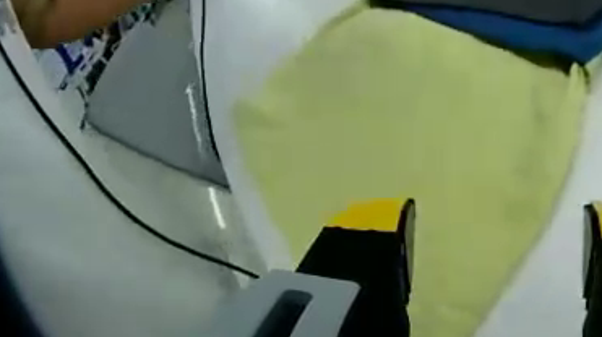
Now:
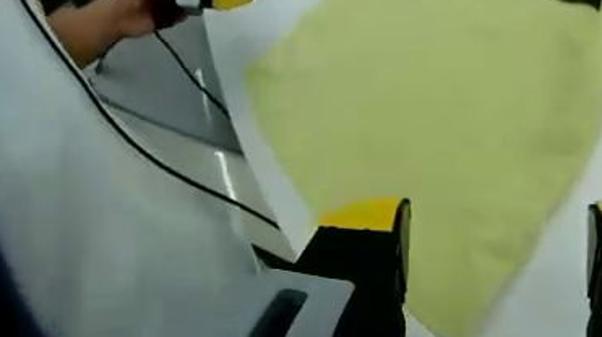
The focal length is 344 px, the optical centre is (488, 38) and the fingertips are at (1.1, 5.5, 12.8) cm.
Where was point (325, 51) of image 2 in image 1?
[309, 100]
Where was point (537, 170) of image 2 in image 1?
[499, 236]
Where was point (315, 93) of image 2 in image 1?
[298, 142]
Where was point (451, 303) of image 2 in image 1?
out of view
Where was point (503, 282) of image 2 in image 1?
[467, 334]
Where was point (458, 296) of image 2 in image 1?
out of view
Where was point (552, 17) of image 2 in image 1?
[522, 81]
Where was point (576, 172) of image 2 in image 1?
[534, 240]
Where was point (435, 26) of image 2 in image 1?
[412, 85]
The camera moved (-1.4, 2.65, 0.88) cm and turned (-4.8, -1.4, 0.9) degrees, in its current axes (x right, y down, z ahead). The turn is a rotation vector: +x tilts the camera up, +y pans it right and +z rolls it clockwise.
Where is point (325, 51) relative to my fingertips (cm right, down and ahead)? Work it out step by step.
Match in image 1: (309, 100)
Lens distortion: too large to triangulate
Depth by eye ≈ 30.4 cm
Right of the camera ≈ -15.7 cm
Down from the camera ≈ 1.2 cm
From the fingertips = (right, down, depth) - fingertips = (-15.7, 1.2, 30.4) - (1.1, 5.5, 12.8) = (-16.8, -4.3, 17.6) cm
Between the fingers? no
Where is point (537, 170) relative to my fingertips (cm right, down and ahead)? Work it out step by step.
Match in image 1: (499, 236)
Lens distortion: too large to triangulate
Depth by eye ≈ 17.1 cm
Right of the camera ≈ 2.6 cm
Down from the camera ≈ 7.0 cm
From the fingertips = (right, down, depth) - fingertips = (2.6, 7.0, 17.1) - (1.1, 5.5, 12.8) = (1.5, 1.5, 4.3) cm
Between the fingers? no
